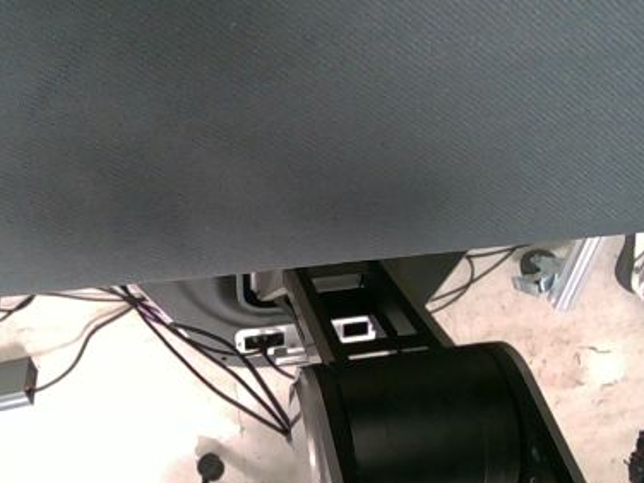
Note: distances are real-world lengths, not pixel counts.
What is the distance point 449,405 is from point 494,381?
0.132 ft

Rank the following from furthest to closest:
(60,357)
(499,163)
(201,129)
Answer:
(60,357), (499,163), (201,129)

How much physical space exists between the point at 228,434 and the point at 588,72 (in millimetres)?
1493

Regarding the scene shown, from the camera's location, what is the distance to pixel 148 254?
0.563 feet

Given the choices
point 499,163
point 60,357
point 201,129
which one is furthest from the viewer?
point 60,357

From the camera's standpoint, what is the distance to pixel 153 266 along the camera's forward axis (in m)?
0.17

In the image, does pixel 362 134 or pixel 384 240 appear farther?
pixel 384 240

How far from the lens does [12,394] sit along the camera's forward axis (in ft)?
4.11

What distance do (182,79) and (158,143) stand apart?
0.64 inches

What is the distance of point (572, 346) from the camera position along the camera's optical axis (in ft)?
5.11

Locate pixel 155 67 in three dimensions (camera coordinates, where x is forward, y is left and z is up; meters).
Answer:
(0.144, 0.036, 0.038)

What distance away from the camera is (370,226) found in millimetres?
183

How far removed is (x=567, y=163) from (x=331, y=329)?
436 mm

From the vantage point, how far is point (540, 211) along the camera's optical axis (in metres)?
0.19

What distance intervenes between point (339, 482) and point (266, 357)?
0.56 meters

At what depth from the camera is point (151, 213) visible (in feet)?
0.54

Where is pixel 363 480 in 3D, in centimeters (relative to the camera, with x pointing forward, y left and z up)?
(46.3, -2.9, -16.7)

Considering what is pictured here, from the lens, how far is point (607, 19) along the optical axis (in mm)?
163

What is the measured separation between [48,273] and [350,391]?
13.56 inches

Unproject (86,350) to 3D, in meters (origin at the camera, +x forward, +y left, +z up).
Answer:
(1.303, 0.479, -0.221)

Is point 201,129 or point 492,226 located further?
point 492,226

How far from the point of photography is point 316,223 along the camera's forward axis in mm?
179

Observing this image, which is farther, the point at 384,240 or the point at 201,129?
the point at 384,240
